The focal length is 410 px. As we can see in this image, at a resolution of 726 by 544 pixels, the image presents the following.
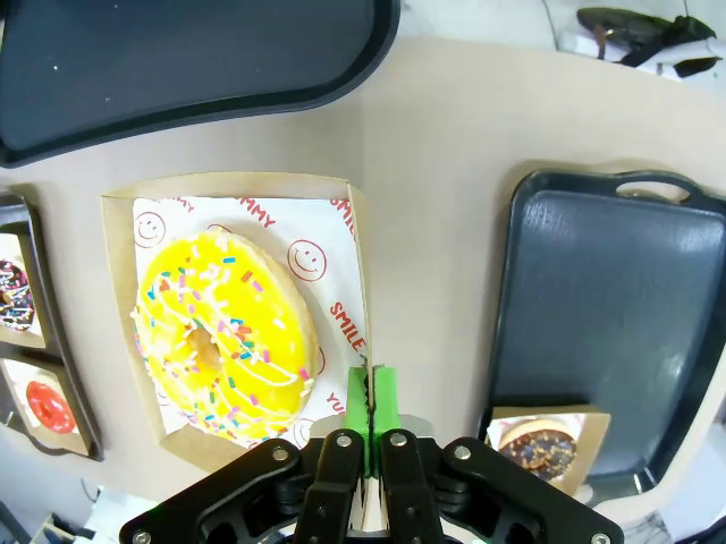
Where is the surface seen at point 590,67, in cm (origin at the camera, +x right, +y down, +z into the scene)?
(17.7, -17.1, 26.4)

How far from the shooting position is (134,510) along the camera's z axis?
63.9 cm

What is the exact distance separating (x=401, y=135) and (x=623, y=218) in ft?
0.69

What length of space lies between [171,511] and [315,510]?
0.03m

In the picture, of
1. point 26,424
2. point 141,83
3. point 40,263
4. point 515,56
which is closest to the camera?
point 515,56

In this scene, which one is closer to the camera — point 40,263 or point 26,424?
point 40,263

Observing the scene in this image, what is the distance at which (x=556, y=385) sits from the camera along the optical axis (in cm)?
37.9

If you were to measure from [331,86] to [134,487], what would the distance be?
61.7 centimetres

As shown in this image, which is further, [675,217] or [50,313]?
[50,313]

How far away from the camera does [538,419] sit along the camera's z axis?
0.36 m

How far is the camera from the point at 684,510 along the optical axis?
1268 mm

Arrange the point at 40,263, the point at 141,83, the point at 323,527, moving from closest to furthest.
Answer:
the point at 323,527
the point at 141,83
the point at 40,263

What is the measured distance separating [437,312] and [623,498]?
0.38 m

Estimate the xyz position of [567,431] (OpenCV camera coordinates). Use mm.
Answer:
(200, 150, 361)

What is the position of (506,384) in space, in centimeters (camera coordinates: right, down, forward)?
(13.6, 10.2, 38.2)

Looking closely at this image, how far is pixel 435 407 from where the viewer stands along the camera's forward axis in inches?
15.64

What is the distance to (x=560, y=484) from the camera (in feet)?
1.25

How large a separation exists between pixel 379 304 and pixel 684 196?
0.31m

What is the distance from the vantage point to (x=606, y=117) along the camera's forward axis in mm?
276

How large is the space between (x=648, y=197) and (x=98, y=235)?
0.53m

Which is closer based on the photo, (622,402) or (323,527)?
(323,527)

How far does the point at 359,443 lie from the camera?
0.10 m

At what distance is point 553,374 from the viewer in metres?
0.38
